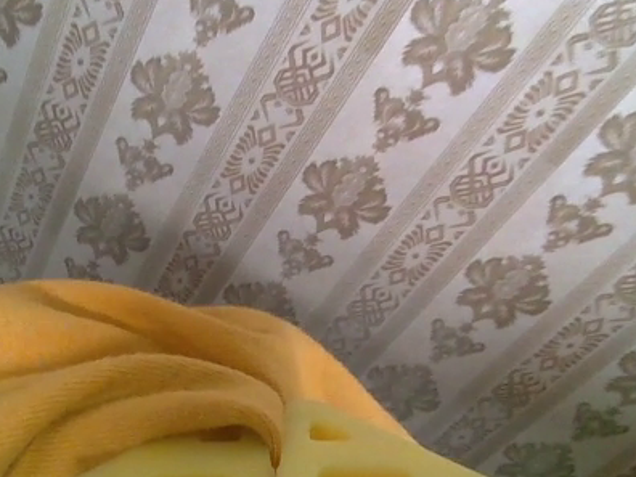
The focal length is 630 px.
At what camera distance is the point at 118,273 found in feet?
1.729

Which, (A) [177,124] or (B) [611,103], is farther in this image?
(A) [177,124]

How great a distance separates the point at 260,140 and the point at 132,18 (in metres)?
0.121

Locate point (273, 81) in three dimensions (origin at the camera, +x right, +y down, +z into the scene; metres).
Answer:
(-0.030, -0.106, 0.417)

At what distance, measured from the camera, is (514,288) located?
0.481 meters

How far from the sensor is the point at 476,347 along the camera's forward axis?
0.517m

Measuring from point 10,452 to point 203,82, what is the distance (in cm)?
36.8

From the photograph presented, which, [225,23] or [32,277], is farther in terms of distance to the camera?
[32,277]

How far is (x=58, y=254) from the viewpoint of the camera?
525 millimetres

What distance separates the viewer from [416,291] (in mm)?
494

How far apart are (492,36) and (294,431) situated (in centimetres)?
35.4

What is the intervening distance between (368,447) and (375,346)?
459 millimetres

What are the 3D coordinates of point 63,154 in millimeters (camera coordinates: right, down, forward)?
(-199, -65, 470)

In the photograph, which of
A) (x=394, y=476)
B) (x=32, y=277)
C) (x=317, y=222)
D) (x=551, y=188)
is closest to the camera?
(x=394, y=476)

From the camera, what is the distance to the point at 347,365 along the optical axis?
1.790 ft

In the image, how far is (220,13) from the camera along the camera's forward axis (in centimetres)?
39.6

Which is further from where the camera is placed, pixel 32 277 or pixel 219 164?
pixel 32 277

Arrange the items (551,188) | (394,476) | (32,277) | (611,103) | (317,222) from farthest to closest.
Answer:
(32,277) > (317,222) > (551,188) > (611,103) > (394,476)

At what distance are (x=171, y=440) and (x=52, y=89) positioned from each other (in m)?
0.426

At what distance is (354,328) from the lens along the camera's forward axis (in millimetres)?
523

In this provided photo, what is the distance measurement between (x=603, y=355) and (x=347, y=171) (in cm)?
24.7

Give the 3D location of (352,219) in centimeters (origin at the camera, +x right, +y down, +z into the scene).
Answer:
(2.5, -1.5, 46.8)

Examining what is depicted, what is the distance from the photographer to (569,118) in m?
0.406
